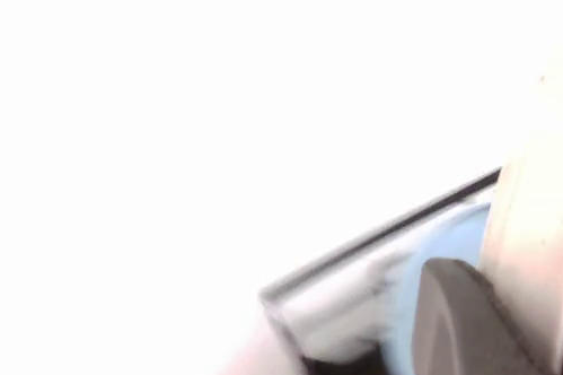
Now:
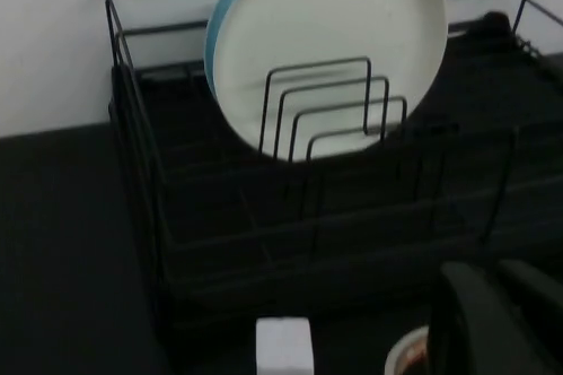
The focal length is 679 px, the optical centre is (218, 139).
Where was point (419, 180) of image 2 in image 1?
out of view
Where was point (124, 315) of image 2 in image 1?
out of view
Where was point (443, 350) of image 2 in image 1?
on the gripper
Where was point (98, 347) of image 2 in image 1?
out of view
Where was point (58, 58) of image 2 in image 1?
[239, 369]
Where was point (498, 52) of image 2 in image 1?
out of view
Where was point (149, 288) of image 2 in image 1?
out of view
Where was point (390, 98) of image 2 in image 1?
out of view
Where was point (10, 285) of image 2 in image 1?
out of view
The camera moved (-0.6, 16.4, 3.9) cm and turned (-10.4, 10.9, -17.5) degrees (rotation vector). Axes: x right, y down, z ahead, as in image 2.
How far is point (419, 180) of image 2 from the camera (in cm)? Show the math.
Same point in image 1: out of view, so can't triangulate
Depth: about 57.5 cm
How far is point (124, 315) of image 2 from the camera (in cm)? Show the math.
Same point in image 1: out of view, so can't triangulate
Depth: about 48.5 cm
